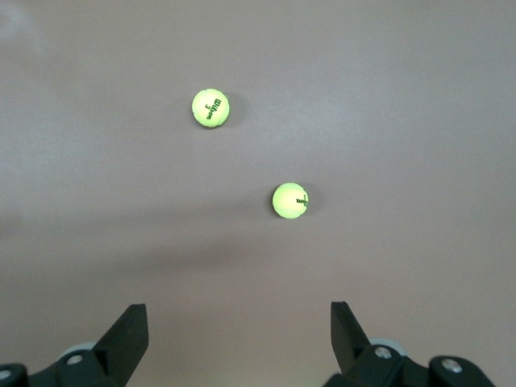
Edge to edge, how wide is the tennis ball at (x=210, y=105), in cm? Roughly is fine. Around 7cm.
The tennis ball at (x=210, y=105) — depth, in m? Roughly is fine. Around 0.55m.
